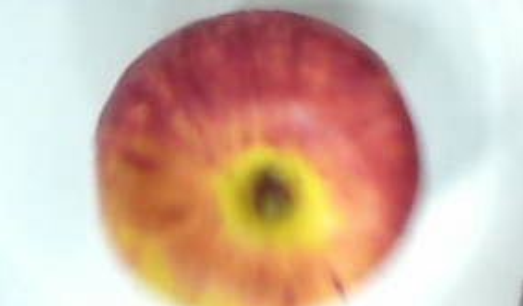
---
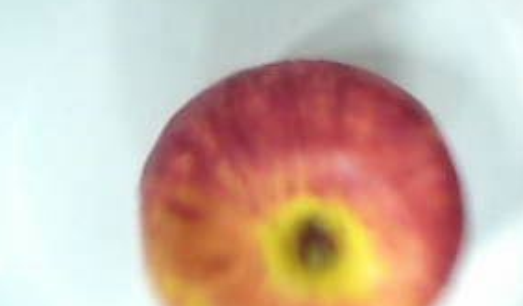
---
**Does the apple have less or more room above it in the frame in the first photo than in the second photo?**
less

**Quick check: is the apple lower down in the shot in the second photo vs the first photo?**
yes

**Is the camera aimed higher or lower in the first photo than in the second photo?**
lower

